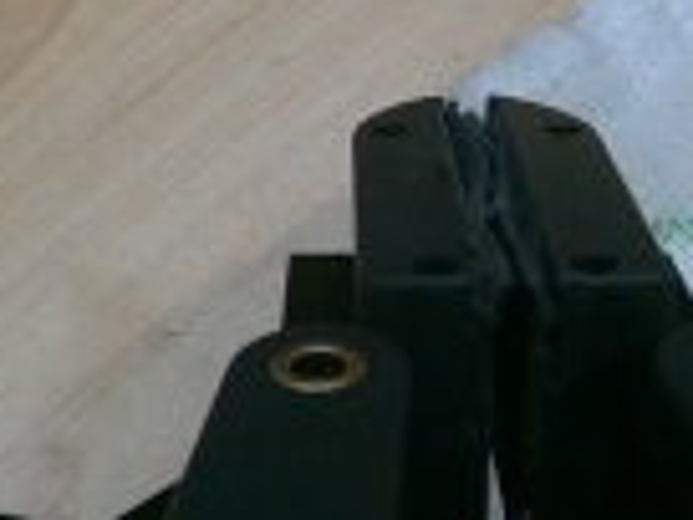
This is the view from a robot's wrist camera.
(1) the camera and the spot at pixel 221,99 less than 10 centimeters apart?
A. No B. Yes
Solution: A
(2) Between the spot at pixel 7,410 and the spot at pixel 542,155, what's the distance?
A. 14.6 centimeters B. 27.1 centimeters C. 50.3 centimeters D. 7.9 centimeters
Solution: D
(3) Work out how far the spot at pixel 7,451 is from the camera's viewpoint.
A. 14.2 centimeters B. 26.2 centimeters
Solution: A
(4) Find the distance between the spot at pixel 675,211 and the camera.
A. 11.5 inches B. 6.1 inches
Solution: B
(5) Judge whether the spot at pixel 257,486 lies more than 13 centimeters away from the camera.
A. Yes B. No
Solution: B
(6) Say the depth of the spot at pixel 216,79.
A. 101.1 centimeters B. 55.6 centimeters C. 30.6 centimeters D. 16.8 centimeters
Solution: D
